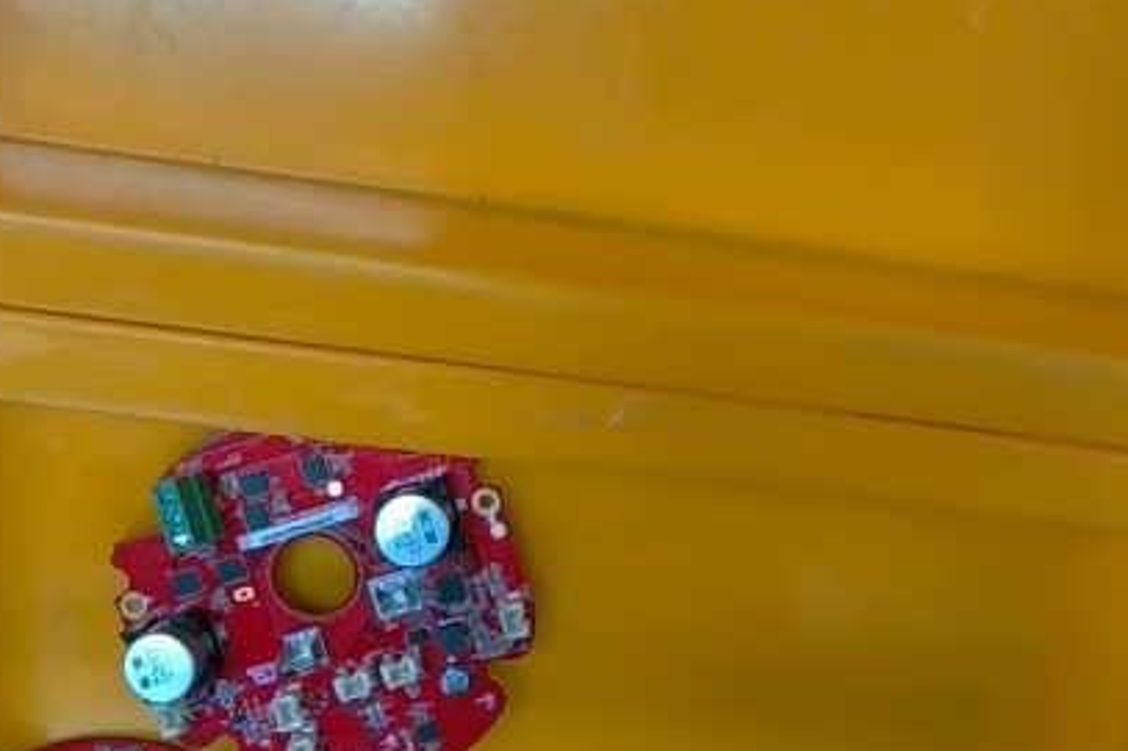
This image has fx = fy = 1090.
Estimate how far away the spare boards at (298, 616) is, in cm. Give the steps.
Physical size ≈ 9.4 cm
Opposite edges: (121, 596), (528, 644)
Size in the image = √((528 - 121)² + (644 - 596)²) = 410 px
Distance from the camera = focal length · physical size / size in the image = 1090 · 9.4 / 410 = 25.0 cm
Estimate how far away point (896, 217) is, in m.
0.230
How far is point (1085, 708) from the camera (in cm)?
27.5
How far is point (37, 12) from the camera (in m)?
0.211
